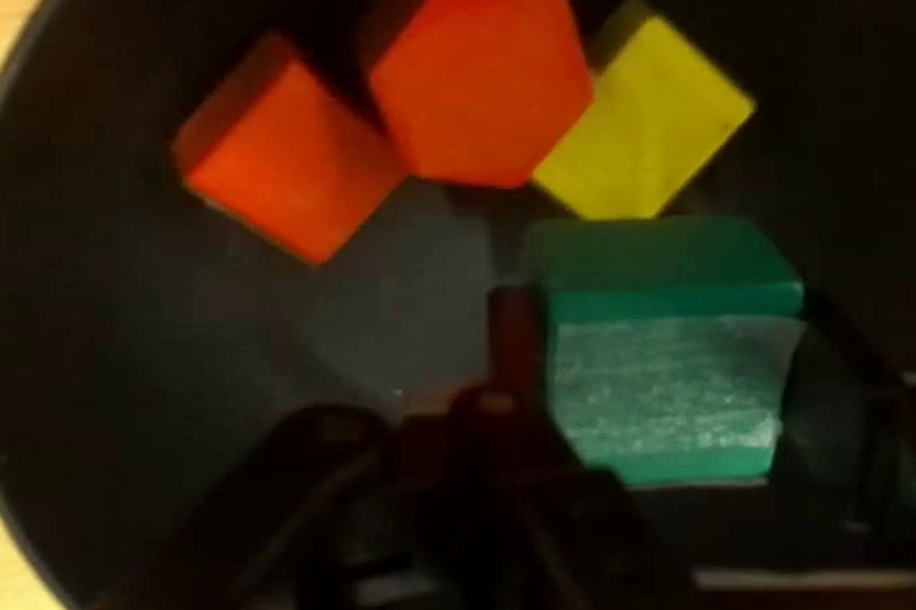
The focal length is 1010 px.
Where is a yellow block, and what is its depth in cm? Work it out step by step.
Location: (649, 121)
Edge pixels: (558, 202), (697, 50)
Span in the image = √((697 - 558)² + (202 - 50)²) = 206 px
True span ≈ 3.7 cm
Depth = focal length × true span / span in the image = 1010 × 3.7 / 206 = 18.1 cm
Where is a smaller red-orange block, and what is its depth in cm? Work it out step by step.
Location: (294, 161)
Edge pixels: (214, 92), (356, 227)
Span in the image = √((356 - 214)² + (227 - 92)²) = 196 px
True span ≈ 3.3 cm
Depth = focal length × true span / span in the image = 1010 × 3.3 / 196 = 17.0 cm
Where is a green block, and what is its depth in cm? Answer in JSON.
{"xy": [675, 395], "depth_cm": 15.9}
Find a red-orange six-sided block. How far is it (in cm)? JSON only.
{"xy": [479, 81], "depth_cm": 16.4}
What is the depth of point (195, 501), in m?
0.19
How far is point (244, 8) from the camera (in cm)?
16.7
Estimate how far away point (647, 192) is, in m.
0.19
